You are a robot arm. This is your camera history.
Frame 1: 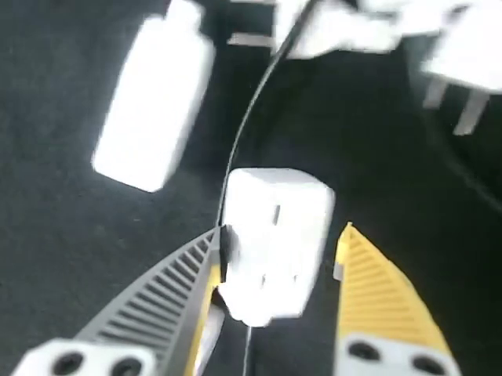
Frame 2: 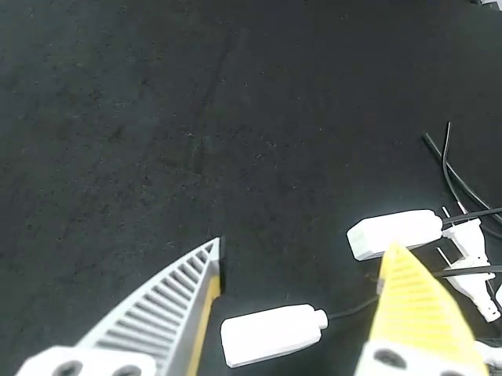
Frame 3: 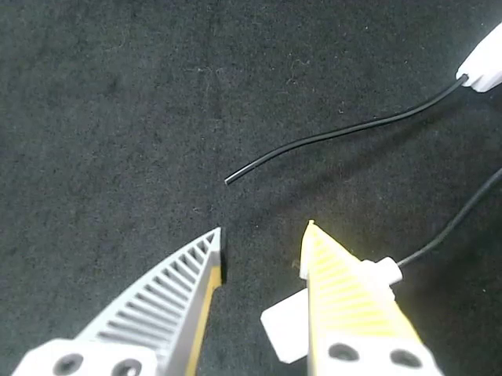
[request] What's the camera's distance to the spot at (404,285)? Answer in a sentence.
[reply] Its depth is about 158 mm.
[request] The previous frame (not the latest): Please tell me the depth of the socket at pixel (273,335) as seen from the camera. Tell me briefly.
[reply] Looks like 173 mm.
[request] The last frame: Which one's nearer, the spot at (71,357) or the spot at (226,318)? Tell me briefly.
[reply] Looks like the spot at (71,357).
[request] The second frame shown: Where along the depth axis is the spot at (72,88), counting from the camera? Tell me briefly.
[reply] Close to 257 mm.
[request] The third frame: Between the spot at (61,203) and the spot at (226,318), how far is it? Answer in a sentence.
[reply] They're about 103 mm apart.
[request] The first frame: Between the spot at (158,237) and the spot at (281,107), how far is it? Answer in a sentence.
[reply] It comes to 67 mm.
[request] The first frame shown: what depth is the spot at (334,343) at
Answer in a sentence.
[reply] The spot at (334,343) sits about 145 mm away.
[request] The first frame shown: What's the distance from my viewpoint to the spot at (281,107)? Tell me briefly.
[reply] Maybe 121 mm.
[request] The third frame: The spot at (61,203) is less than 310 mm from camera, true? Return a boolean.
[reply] true
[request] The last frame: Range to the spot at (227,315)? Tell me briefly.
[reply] 161 mm from the camera.
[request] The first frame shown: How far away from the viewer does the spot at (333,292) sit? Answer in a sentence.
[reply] I'd say 138 mm.
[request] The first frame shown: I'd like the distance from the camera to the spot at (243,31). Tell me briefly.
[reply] Looks like 115 mm.
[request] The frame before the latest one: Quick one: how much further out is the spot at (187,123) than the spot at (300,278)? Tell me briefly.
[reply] Looks like 38 mm.
